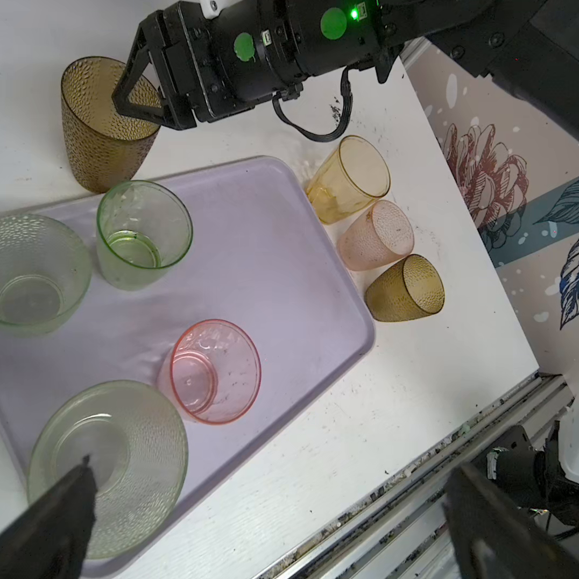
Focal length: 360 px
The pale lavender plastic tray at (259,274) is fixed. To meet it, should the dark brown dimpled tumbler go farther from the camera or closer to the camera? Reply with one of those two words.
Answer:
farther
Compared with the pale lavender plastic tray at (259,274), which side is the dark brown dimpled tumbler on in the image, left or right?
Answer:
left
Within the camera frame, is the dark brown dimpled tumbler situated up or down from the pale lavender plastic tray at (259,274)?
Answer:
up
